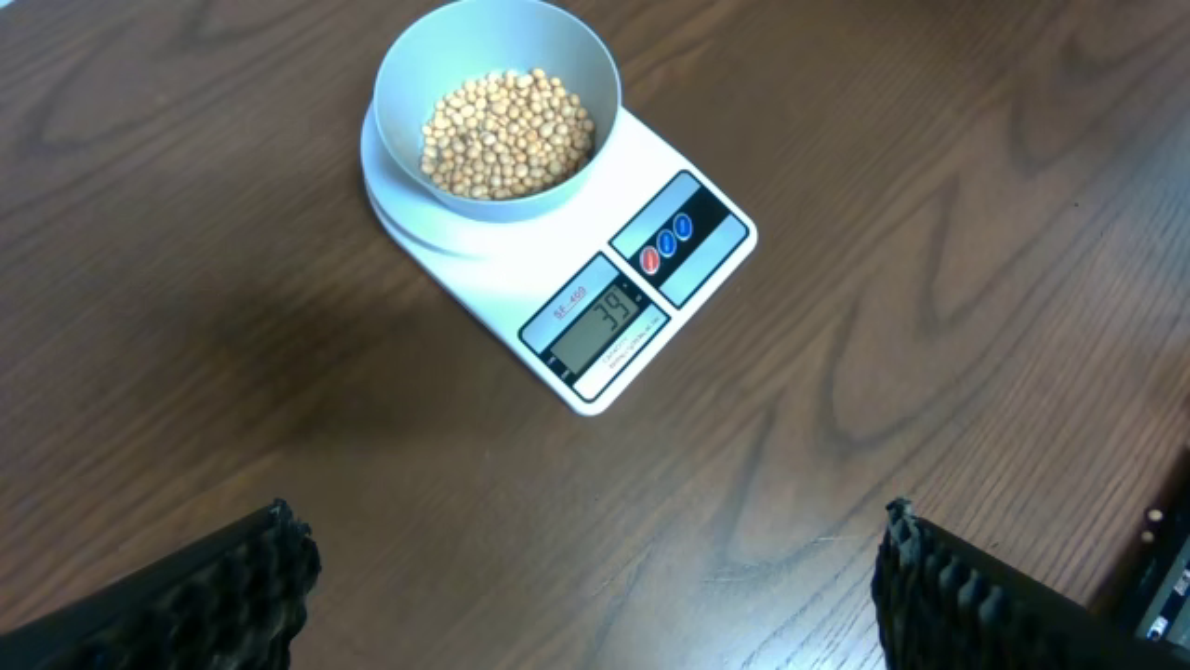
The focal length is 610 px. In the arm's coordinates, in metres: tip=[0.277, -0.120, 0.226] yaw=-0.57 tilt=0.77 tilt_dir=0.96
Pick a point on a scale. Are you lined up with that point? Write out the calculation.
Scale: at (584, 281)
Where the gripper would land if lowered vertically: (578, 536)
Error right in the image ≈ 0.001 m
Error up in the image ≈ 0.134 m
Image right, in the arm's axes = (cos(yaw), sin(yaw)) = (cos(-0.57), sin(-0.57)) = (0.842, -0.540)
Image up, in the arm's axes = (-sin(yaw), cos(yaw)) = (0.540, 0.842)
Move = error right × image right + error up × image up = 0.001 × (0.842, -0.540) + 0.134 × (0.540, 0.842) = (0.073, 0.112) m
New position = tip + move = (0.277, -0.120) + (0.073, 0.112) = (0.350, -0.008) m
Distance to move = √(0.073² + 0.112²) = 0.134 m
Lined up (within 0.02 m)? 0.134 ≥ 0.02, so no
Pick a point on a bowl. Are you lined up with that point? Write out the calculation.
Bowl: at (476, 38)
Where the gripper would land if lowered vertically: (578, 536)
Error right in the image ≈ -0.060 m
Error up in the image ≈ 0.254 m
Image right, in the arm's axes = (cos(yaw), sin(yaw)) = (cos(-0.57), sin(-0.57)) = (0.842, -0.540)
Image up, in the arm's axes = (-sin(yaw), cos(yaw)) = (0.540, 0.842)
Move = error right × image right + error up × image up = -0.060 × (0.842, -0.540) + 0.254 × (0.540, 0.842) = (0.087, 0.246) m
New position = tip + move = (0.277, -0.120) + (0.087, 0.246) = (0.364, 0.126) m
Distance to move = √(0.087² + 0.246²) = 0.261 m
Lined up (within 0.02 m)? 0.261 ≥ 0.02, so no
